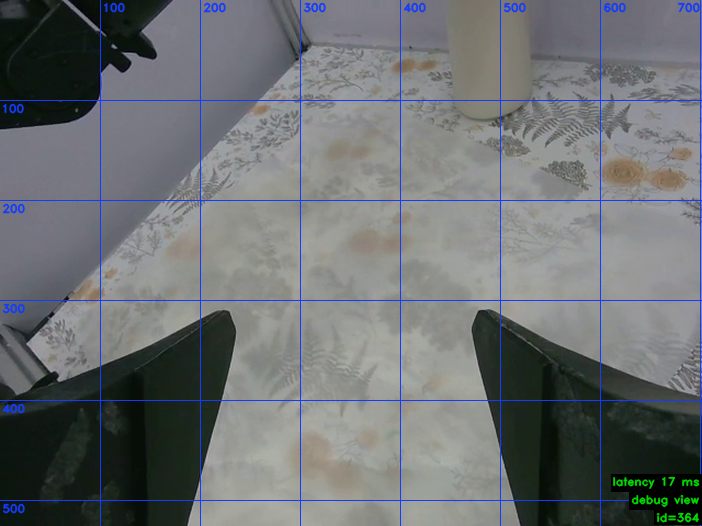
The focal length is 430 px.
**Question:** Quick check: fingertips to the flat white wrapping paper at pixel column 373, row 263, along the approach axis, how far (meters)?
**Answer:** 0.235

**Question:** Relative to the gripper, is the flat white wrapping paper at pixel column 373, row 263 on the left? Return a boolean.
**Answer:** false

